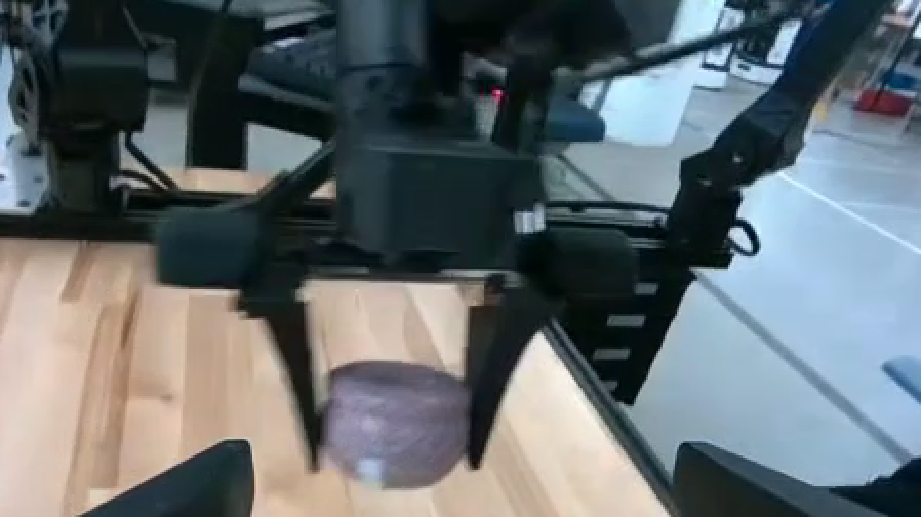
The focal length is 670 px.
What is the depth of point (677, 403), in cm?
194.3
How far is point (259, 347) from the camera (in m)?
0.459
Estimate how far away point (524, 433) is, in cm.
42.9
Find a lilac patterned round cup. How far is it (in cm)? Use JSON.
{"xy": [398, 405], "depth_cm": 25.4}
